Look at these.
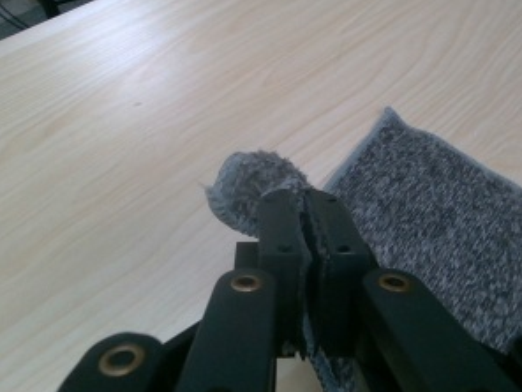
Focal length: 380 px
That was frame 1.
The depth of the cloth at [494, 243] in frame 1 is 25.1 centimetres.
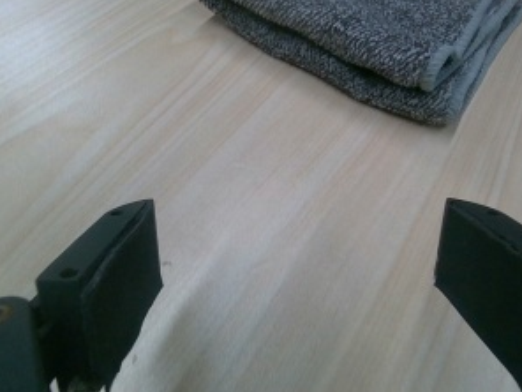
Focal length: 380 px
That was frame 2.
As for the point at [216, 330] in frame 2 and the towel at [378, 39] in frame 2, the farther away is the towel at [378, 39] in frame 2.
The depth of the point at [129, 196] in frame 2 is 14.8 centimetres.
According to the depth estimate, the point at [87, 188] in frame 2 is 14.8 centimetres from the camera.
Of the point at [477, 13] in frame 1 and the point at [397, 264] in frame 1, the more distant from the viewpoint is the point at [477, 13] in frame 1.
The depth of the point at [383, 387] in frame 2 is 11.9 centimetres.
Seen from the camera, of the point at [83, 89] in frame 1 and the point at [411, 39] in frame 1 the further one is the point at [411, 39] in frame 1.
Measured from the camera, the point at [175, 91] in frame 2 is 17.9 centimetres away.
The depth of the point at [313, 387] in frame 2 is 11.8 centimetres.
